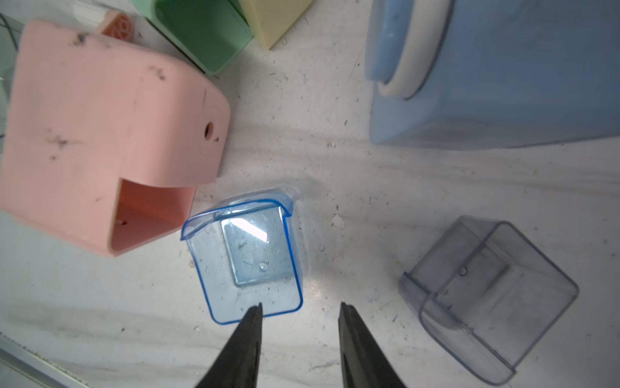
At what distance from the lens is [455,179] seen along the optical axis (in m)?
0.125

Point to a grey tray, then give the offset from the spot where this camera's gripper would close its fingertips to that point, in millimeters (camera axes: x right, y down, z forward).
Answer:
(487, 296), offset (112, 7, 36)

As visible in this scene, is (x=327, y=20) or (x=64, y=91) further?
(x=327, y=20)

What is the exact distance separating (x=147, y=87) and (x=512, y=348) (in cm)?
19.5

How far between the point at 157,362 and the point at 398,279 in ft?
0.560

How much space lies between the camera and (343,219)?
13.1 centimetres

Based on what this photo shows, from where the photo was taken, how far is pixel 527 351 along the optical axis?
0.339 ft

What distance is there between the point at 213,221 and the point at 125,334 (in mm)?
100

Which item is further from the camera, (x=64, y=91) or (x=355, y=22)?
(x=355, y=22)

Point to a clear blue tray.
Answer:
(244,259)

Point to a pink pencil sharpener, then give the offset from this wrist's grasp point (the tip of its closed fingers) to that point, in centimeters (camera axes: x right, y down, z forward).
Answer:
(108, 134), offset (-7.0, -7.0, -1.8)

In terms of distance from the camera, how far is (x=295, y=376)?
144 millimetres

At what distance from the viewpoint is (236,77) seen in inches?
4.96

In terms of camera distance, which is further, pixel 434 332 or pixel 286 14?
pixel 434 332

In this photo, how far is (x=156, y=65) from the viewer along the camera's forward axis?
7.5 centimetres

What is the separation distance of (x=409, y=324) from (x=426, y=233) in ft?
0.182

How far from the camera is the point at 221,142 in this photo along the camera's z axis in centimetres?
11.7

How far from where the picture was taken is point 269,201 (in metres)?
0.130

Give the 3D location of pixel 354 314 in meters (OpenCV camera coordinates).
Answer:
(0.021, 0.044, 0.085)

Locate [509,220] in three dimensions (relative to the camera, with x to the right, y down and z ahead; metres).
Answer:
(0.121, 0.014, 0.126)
